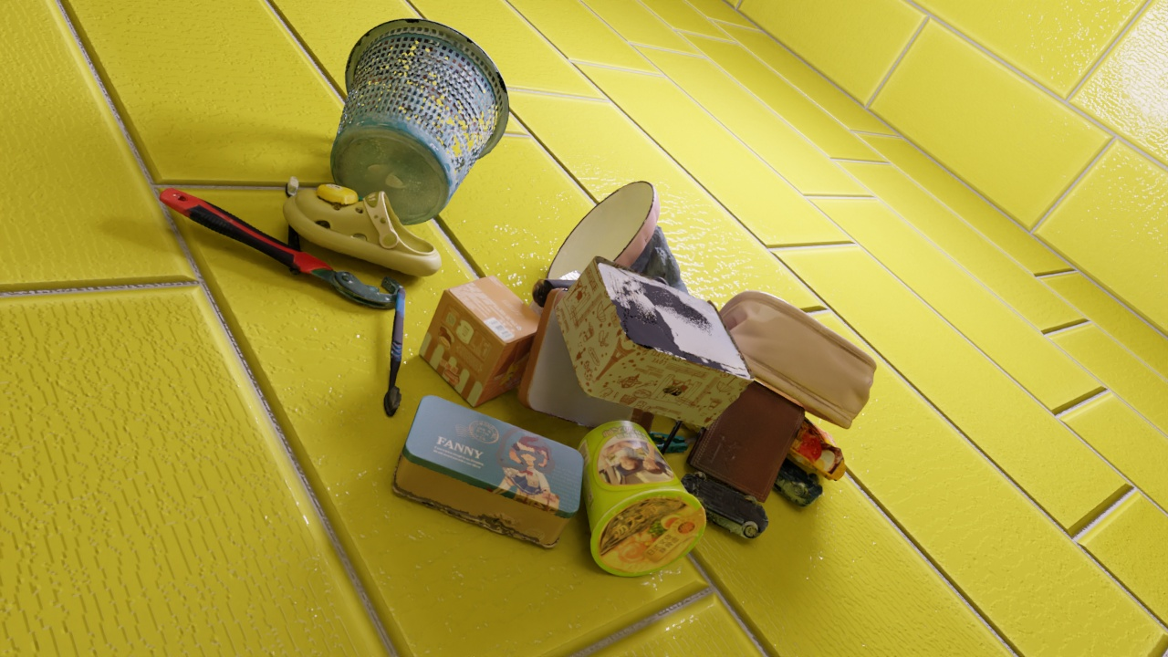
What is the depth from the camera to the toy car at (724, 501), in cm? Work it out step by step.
Opposite edges: (681, 480), (768, 523)
Physical size parallel to the image plane: about 10.5 cm
Size in pixels = sqrt((768 - 681)^2 + (523 - 480)^2) = 97 px
Focal length: about 840 px
Depth = focal length * physical size / size in pixels = 840 * 10.5 / 97 = 90.9 cm
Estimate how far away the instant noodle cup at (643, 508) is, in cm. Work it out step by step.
Opposite edges: (630, 421), (630, 577)
Physical size parallel to the image plane: about 15.2 cm
Size in pixels = 577 - 421 = 156 px
Depth = focal length * physical size / size in pixels = 840 * 15.2 / 156 = 81.8 cm
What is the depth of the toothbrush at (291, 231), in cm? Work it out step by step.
Opposite edges: (291, 177), (294, 273)
Physical size parallel to the image plane: about 11.3 cm
Size in pixels = sqrt((294 - 291)^2 + (273 - 177)^2) = 96 px
Depth = focal length * physical size / size in pixels = 840 * 11.3 / 96 = 98.9 cm
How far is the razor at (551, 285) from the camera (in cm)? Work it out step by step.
Opposite edges: (533, 301), (660, 277)
Physical size parallel to the image plane: about 14.7 cm
Size in pixels = sqrt((660 - 533)^2 + (301 - 277)^2) = 129 px
Depth = focal length * physical size / size in pixels = 840 * 14.7 / 129 = 95.7 cm
